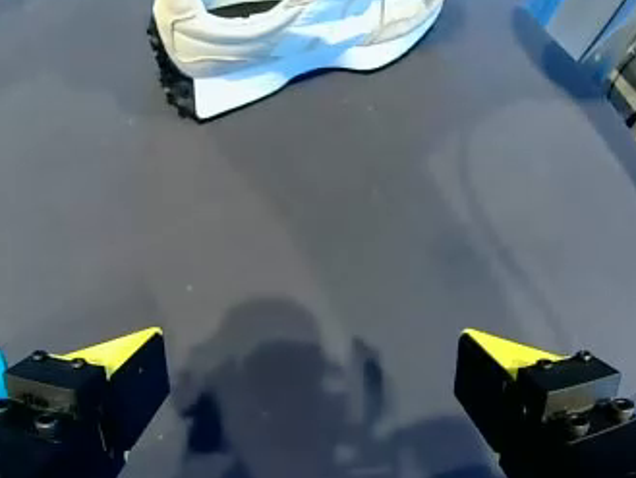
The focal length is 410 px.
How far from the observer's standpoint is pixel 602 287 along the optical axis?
0.297 meters

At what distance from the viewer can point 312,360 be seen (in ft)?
0.873

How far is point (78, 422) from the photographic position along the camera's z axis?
0.199ft

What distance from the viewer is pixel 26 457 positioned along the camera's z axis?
4.6cm

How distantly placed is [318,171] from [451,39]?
0.694 feet

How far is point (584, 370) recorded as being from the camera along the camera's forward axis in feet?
0.247

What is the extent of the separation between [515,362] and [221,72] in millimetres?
275

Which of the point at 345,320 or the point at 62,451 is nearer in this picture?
the point at 62,451

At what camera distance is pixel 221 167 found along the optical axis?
30.3cm

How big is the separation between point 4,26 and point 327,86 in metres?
0.407

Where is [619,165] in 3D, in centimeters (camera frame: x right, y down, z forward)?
(31.7, -6.5, 33.9)

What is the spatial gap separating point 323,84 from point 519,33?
0.822ft

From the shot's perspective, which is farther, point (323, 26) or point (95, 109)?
point (95, 109)

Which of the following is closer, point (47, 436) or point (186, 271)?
point (47, 436)

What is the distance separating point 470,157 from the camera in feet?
1.063

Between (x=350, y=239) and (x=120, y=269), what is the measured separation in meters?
0.169

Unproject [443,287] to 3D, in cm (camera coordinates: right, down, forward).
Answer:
(9.1, 3.7, 28.8)

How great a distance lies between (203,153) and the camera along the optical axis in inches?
12.03

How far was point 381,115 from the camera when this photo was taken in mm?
329

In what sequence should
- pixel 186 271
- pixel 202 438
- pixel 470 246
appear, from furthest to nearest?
pixel 470 246, pixel 186 271, pixel 202 438

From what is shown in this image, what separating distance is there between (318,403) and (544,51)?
42.7cm

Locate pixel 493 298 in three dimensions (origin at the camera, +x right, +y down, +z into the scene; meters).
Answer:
(0.132, 0.048, 0.289)

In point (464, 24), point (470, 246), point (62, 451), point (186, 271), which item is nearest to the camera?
point (62, 451)
